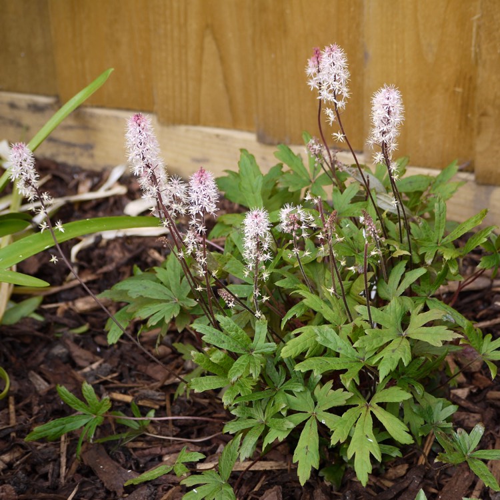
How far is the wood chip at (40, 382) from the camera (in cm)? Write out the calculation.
Edge pixels: (28, 373), (48, 391)
Actual size ≈ 2.8 cm
Size in the image = sqrt((48 - 28)^2 + (391 - 373)^2) = 27 px
Focal length ≈ 950 px
Depth = focal length * actual size / size in the image = 950 * 2.8 / 27 = 98.5 cm
